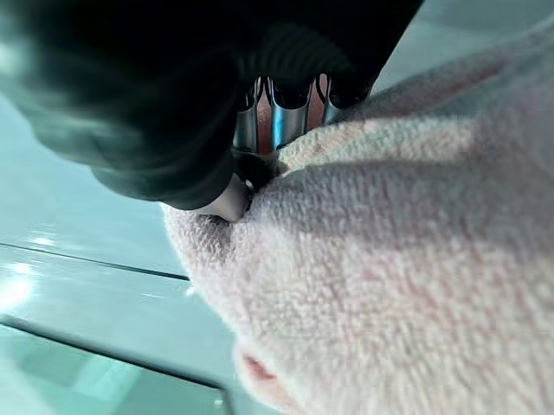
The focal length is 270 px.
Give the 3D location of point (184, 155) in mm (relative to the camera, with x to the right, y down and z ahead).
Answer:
(-19, -16, 68)

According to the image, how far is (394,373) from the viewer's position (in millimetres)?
94

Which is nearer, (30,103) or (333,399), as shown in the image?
(30,103)

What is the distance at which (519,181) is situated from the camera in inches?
3.55

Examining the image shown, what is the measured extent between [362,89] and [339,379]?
0.332 ft

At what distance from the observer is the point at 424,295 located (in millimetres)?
92

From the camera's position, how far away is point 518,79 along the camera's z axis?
96 millimetres

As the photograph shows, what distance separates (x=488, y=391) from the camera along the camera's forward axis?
3.26 inches

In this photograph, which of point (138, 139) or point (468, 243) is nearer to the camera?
point (138, 139)

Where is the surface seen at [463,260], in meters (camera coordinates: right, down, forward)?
(0.066, 0.013, 0.089)

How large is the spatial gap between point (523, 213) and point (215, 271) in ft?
0.334

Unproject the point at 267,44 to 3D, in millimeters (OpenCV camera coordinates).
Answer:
(1, -43, 66)

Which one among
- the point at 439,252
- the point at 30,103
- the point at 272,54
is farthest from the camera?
the point at 439,252

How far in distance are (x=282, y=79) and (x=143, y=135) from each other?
0.048 meters

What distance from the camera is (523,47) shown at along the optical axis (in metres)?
0.099

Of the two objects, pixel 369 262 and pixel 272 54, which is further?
pixel 369 262

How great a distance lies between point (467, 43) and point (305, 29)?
19.2cm

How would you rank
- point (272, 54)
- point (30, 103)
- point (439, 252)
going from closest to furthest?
point (30, 103), point (272, 54), point (439, 252)

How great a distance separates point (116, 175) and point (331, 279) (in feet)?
0.239

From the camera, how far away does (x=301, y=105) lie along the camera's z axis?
0.292 ft

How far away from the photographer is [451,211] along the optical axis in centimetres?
9.3

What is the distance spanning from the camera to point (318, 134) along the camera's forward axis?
9.4 cm
